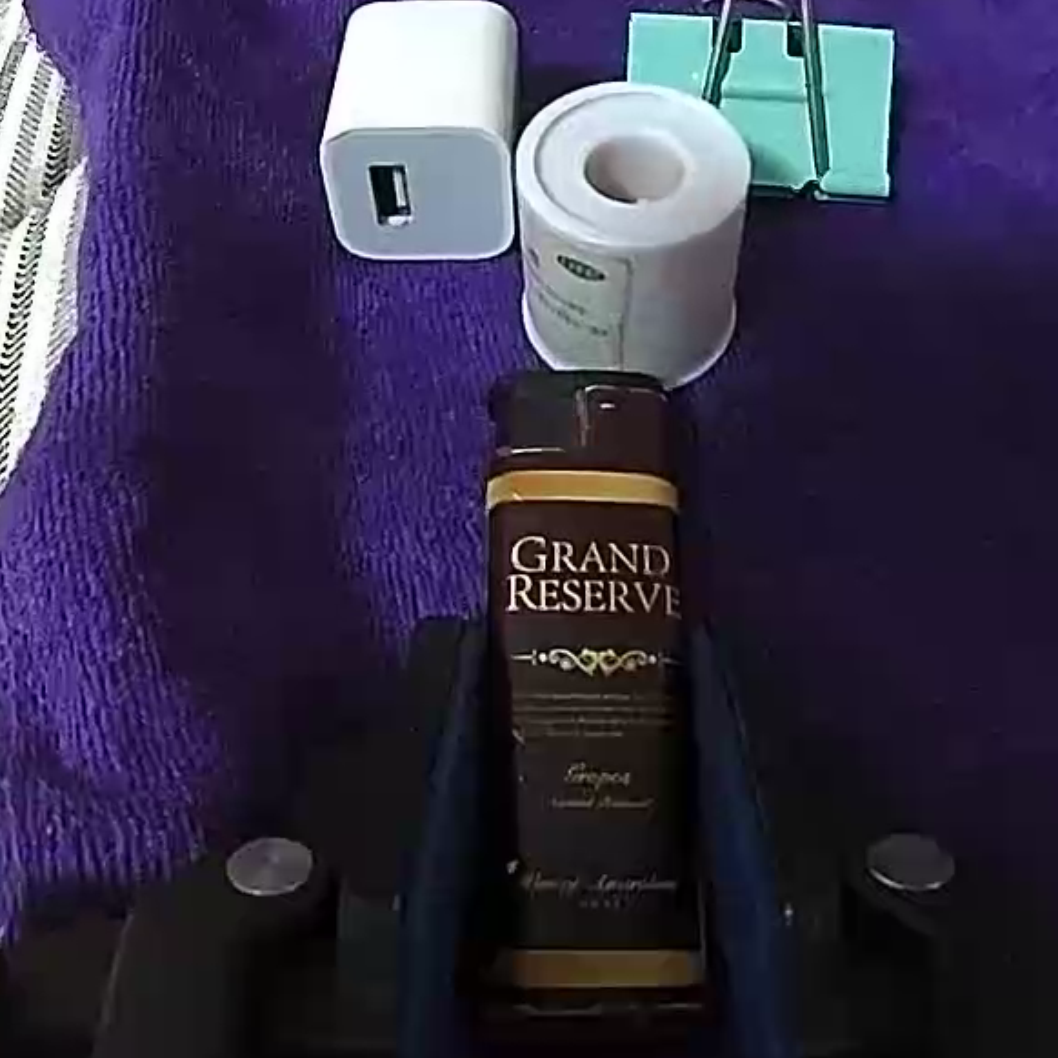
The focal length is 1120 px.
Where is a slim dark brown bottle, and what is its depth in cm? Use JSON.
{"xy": [591, 653], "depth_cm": 11.8}
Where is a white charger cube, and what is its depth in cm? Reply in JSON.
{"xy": [419, 153], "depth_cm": 14.5}
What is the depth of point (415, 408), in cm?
14.8
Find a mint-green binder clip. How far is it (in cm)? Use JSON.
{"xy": [764, 88], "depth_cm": 16.4}
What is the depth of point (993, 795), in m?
0.118
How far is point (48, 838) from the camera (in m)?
0.082
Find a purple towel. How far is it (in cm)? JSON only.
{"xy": [1055, 380], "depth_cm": 15.1}
